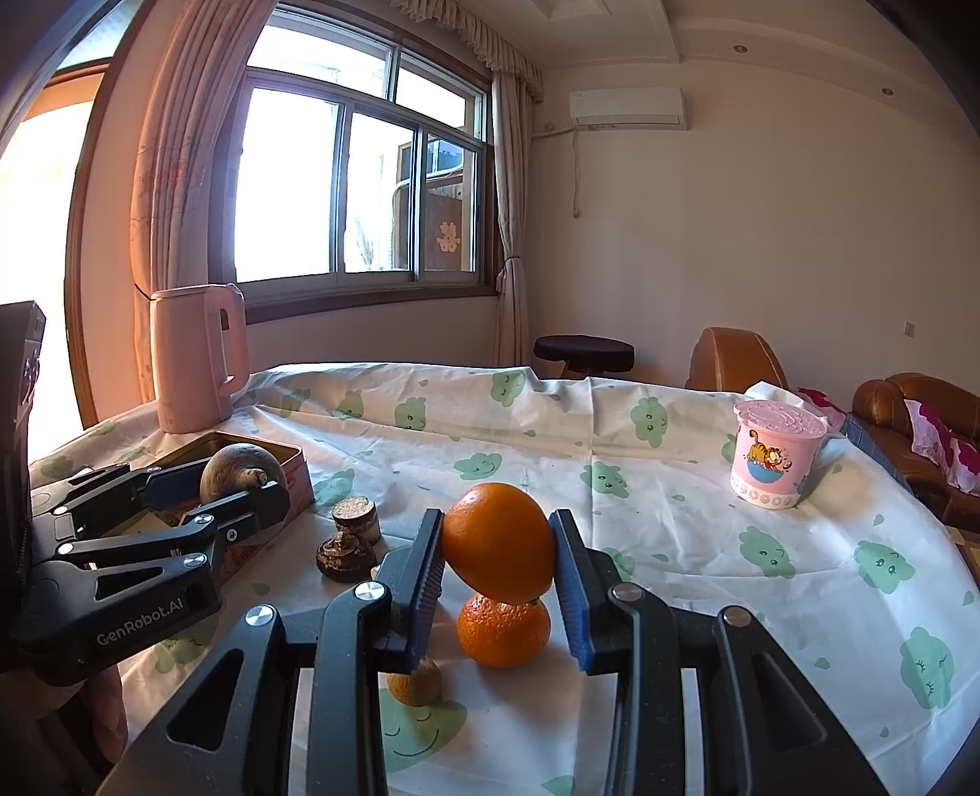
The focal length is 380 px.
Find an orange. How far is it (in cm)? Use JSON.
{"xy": [498, 542], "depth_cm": 10.0}
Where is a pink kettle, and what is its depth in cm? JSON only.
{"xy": [199, 363], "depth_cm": 42.0}
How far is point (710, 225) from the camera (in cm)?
182.3
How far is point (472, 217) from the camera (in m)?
2.145
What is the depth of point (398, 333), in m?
1.747
